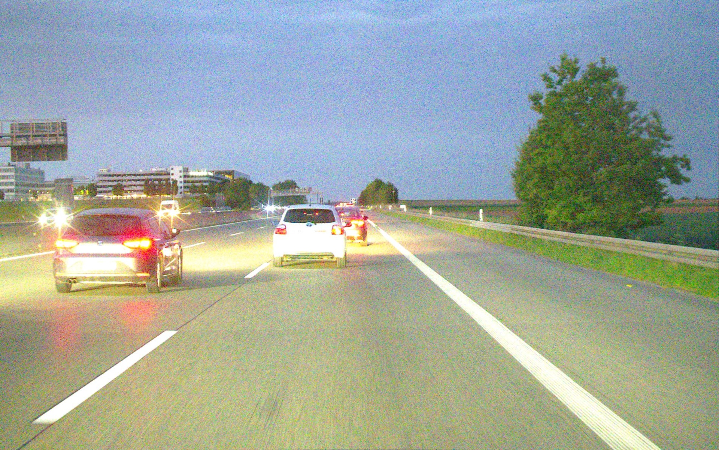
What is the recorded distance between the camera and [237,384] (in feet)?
35.7

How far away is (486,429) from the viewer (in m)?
8.86

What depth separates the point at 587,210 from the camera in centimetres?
5420

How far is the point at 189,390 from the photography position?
10.6m

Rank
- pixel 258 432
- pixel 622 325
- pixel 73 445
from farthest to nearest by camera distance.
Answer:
pixel 622 325
pixel 258 432
pixel 73 445

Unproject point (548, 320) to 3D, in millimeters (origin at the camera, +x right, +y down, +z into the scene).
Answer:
(2539, 1310, 17042)

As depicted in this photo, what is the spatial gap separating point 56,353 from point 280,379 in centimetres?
297

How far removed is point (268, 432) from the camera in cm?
868

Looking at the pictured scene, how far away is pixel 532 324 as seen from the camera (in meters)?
16.4

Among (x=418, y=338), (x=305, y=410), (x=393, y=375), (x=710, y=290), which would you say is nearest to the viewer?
(x=305, y=410)

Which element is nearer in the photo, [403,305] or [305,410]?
[305,410]

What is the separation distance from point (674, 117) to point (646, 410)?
45107 millimetres

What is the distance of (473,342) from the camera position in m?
14.3

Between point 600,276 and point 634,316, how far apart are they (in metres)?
9.85

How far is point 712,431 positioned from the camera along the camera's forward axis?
28.5ft

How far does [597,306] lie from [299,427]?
11130 mm

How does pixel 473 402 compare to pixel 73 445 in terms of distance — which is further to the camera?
pixel 473 402

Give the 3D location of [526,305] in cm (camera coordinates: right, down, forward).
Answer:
(255, 127, 1928)

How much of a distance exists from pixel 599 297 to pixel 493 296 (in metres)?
1.74

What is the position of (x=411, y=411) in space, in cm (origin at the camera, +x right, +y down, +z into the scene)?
(41, 141, 953)

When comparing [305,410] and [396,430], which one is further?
[305,410]

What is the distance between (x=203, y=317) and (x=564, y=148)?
38349 mm

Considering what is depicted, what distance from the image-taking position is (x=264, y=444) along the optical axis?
26.8 feet
